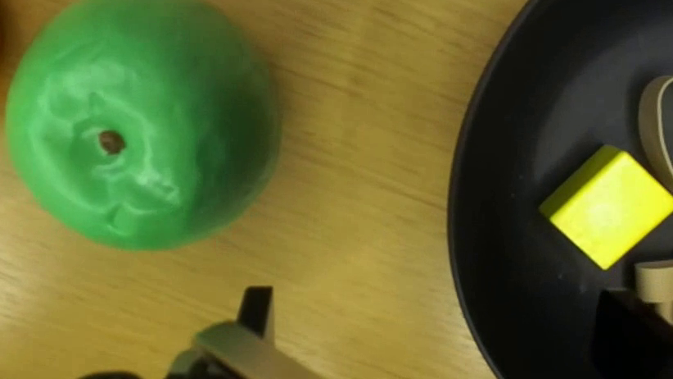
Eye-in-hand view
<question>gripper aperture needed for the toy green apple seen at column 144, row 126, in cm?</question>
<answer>7 cm</answer>
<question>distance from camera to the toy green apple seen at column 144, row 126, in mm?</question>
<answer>154 mm</answer>
